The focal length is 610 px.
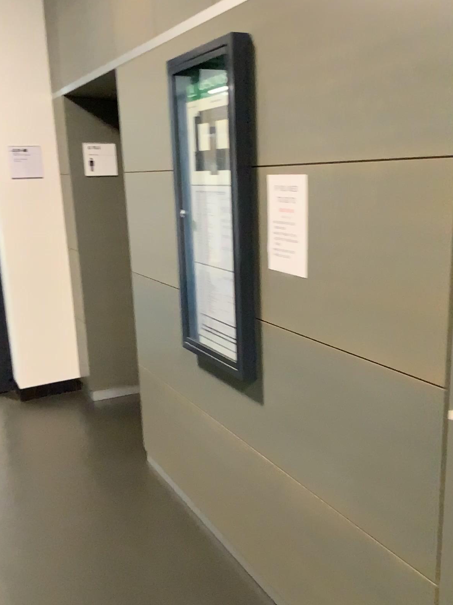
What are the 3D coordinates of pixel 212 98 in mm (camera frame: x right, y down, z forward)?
(-49, -730, 2213)

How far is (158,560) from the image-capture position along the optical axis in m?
2.55

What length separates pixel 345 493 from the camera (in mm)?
1768

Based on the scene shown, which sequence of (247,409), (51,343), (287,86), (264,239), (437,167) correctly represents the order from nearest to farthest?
(437,167) < (287,86) < (264,239) < (247,409) < (51,343)

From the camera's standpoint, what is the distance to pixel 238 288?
83.5 inches

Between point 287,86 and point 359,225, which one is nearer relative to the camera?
point 359,225

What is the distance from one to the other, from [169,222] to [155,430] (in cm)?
115

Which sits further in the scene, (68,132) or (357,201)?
(68,132)

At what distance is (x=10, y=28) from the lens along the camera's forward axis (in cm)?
407

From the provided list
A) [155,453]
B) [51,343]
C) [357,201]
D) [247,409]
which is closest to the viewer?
[357,201]

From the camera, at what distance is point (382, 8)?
55.2 inches

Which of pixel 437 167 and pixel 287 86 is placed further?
pixel 287 86

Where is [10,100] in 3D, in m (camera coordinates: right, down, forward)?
(-1.46, -1.37, 4.22)

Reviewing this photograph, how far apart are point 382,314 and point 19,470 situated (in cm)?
257

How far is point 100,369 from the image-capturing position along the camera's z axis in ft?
14.8

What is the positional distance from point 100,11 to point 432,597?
2.97m

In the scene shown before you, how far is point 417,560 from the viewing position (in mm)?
1538

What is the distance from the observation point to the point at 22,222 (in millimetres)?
4364

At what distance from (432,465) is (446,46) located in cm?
93

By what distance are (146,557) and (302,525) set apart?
0.88 m

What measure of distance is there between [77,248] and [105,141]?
0.75 meters

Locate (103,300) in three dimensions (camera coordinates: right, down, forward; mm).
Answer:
(-872, -16, 4361)

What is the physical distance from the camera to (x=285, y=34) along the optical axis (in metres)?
1.77
